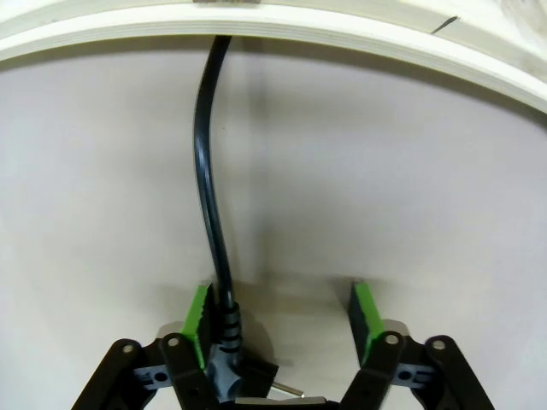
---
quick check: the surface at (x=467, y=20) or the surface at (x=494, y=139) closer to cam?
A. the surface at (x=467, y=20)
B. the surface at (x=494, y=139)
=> A
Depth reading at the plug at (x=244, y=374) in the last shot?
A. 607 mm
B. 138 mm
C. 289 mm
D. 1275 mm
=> B
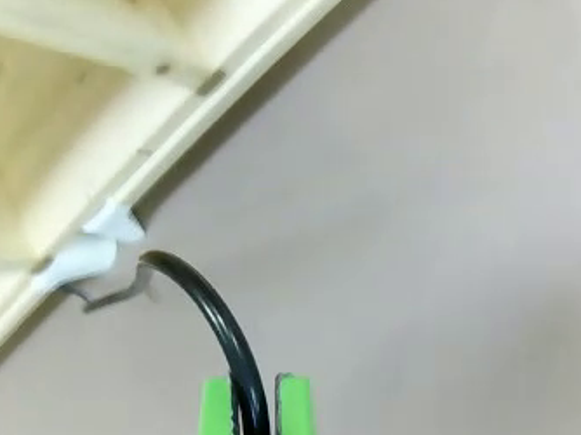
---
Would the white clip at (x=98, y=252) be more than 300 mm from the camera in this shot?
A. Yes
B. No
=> A
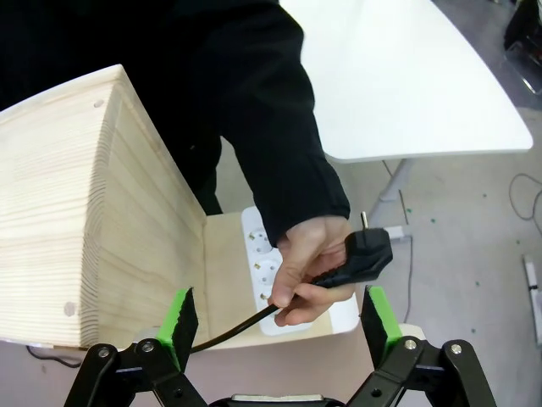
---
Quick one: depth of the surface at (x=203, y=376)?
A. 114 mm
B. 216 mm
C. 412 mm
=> C
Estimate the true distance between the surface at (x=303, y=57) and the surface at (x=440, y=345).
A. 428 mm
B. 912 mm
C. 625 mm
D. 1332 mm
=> D
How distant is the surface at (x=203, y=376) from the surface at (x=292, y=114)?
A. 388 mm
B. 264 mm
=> A
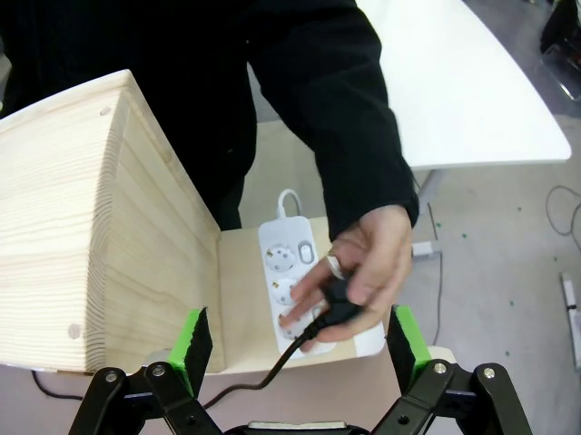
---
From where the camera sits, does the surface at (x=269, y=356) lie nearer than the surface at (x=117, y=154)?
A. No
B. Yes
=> A
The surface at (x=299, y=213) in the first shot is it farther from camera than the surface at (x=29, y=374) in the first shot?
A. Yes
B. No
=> B
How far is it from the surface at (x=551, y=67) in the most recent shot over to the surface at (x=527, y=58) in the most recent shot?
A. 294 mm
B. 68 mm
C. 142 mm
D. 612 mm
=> A
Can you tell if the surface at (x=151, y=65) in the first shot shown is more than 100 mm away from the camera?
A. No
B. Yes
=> B
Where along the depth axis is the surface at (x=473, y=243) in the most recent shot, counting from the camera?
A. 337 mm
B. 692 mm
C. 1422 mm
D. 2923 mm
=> C
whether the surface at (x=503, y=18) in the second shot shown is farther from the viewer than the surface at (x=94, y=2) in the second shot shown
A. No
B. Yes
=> B
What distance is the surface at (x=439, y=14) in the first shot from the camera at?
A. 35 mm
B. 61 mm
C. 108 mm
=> B
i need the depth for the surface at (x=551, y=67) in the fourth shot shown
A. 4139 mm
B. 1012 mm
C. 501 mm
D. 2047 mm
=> D
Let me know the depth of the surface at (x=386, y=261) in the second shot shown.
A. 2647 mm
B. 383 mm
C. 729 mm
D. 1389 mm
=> B
